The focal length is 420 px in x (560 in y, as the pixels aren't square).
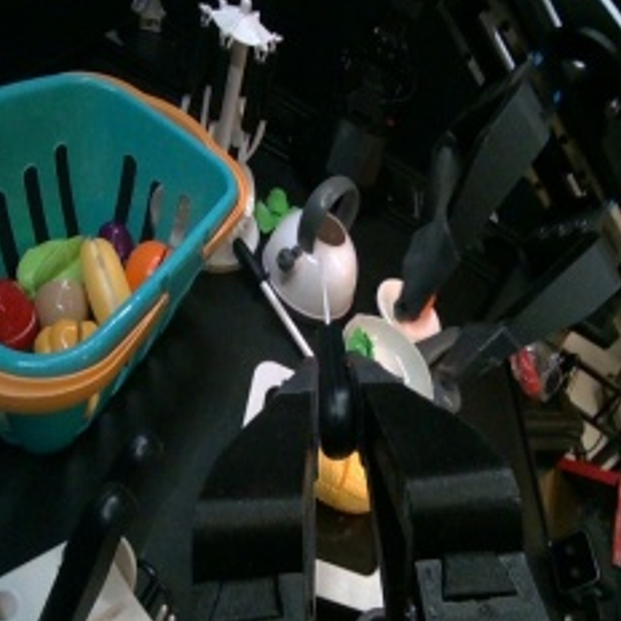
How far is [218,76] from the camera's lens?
39.1 centimetres

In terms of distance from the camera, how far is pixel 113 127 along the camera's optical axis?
1.229ft

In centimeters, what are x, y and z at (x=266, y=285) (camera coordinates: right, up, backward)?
(-4.7, 2.1, -45.2)

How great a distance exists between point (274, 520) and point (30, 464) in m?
0.29

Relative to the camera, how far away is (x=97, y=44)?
1.938ft

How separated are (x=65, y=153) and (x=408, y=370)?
357 millimetres

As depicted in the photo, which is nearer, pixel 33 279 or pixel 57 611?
pixel 57 611

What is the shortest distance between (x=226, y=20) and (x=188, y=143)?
0.295ft

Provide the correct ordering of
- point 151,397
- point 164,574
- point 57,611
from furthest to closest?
point 151,397 → point 164,574 → point 57,611

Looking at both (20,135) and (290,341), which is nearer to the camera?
(20,135)

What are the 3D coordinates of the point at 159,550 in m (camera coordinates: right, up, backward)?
(-0.102, -0.122, -0.287)

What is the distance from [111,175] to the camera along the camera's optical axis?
1.264 feet

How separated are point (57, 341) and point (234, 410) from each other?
0.14 metres

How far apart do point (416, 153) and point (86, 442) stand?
664mm

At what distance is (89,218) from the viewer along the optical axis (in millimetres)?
387

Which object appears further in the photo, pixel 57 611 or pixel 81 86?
pixel 81 86

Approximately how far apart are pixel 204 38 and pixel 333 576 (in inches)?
13.89

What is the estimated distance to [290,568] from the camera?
2.76 inches

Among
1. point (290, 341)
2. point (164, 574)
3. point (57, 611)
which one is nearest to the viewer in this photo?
point (57, 611)

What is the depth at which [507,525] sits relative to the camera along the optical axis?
70mm

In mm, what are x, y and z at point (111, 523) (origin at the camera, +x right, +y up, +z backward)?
(-65, -52, -138)

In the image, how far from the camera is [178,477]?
0.32m

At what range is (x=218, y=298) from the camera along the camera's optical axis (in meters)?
0.43
